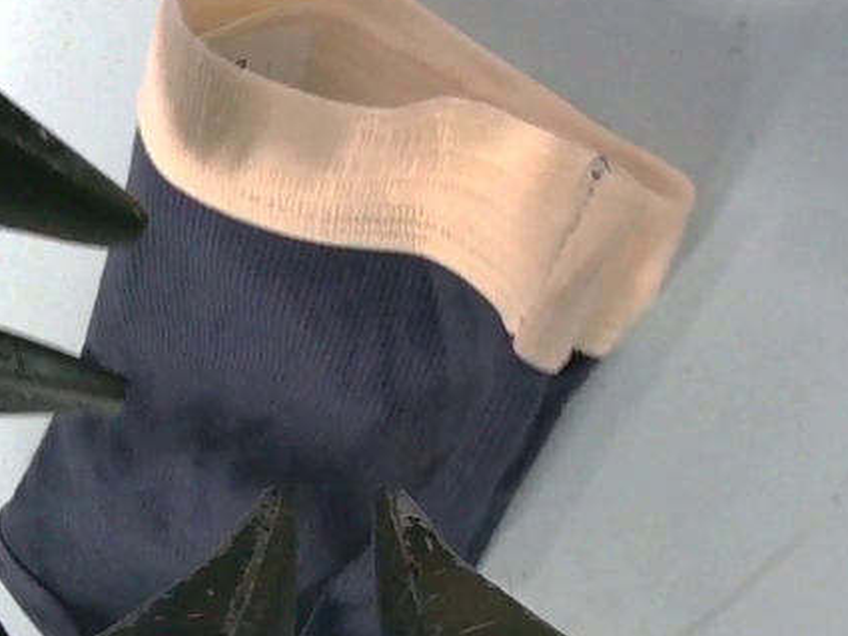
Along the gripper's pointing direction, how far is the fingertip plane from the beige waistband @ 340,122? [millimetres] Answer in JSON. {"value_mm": 68}
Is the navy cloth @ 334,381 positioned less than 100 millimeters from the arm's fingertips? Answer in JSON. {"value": true}
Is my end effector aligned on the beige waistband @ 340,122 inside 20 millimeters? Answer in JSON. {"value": false}
